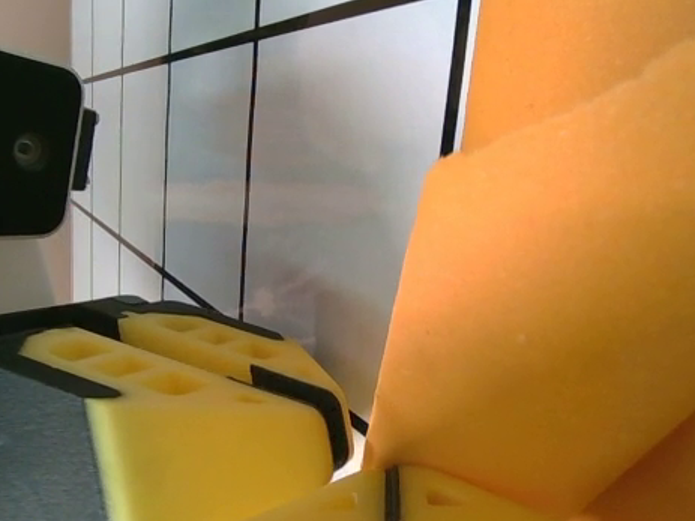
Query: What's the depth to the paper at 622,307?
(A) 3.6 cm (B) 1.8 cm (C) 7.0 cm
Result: (C) 7.0 cm
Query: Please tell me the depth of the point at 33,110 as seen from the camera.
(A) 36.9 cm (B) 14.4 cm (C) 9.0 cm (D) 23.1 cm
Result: (B) 14.4 cm
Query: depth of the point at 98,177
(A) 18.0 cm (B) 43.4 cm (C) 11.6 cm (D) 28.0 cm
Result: (B) 43.4 cm
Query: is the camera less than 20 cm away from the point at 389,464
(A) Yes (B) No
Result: (A) Yes
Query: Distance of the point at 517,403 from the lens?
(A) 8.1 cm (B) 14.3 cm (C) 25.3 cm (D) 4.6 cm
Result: (A) 8.1 cm
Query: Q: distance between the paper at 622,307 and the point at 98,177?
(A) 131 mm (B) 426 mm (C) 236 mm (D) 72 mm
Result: (B) 426 mm
